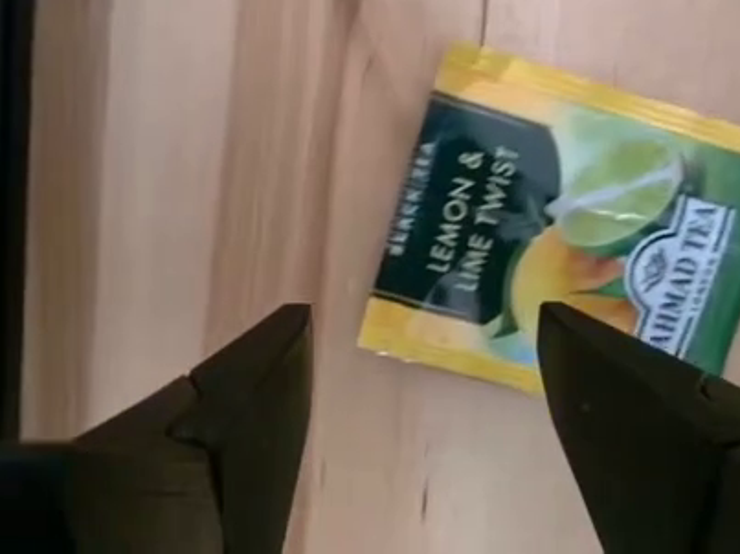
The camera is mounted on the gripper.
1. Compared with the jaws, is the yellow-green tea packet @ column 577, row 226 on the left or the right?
right
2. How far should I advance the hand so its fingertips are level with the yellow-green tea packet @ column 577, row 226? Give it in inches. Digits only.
0.8
